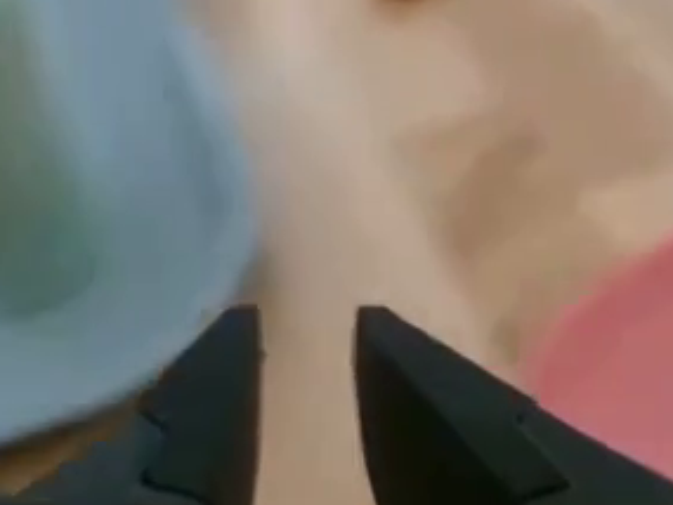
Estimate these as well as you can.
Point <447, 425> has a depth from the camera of 7.7 centimeters.
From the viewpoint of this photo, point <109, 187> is 26.3 centimeters away.
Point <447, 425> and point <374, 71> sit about 22.6 centimeters from each other.
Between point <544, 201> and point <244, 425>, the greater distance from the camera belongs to point <544, 201>.
